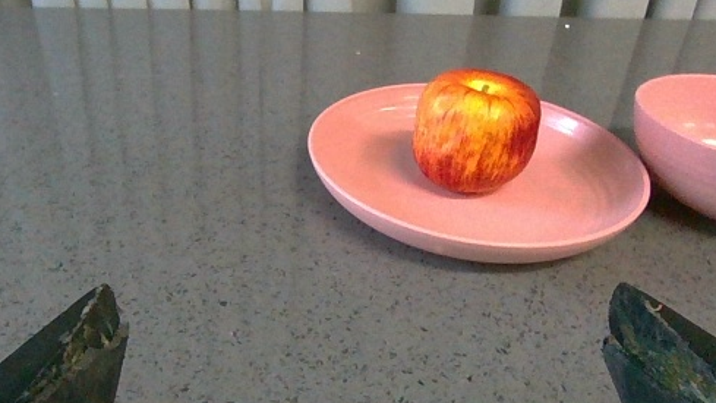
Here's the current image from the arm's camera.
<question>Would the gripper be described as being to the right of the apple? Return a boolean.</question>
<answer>False</answer>
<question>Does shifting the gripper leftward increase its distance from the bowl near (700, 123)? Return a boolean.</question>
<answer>True</answer>
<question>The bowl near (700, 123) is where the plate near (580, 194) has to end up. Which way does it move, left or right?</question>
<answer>Right</answer>
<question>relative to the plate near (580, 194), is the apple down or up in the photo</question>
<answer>Up</answer>
